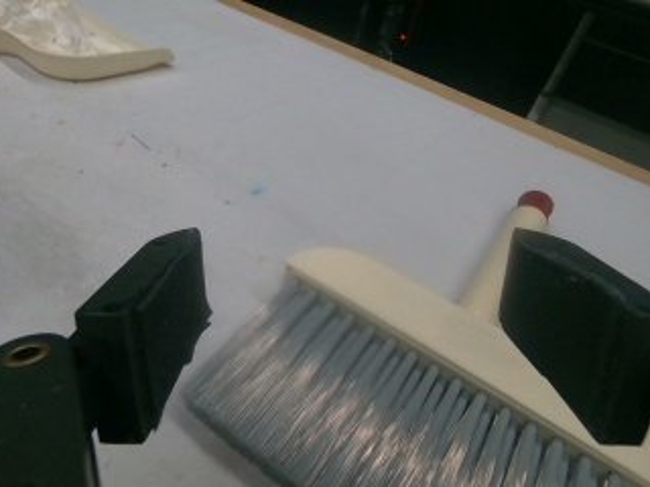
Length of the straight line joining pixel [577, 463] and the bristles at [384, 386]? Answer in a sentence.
The bristles at [384, 386] lie at a distance from pixel [577, 463] of about 75 mm.
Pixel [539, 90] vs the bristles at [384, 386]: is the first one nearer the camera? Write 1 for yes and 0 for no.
0
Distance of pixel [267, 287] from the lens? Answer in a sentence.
The image puts pixel [267, 287] at a depth of 210 mm.
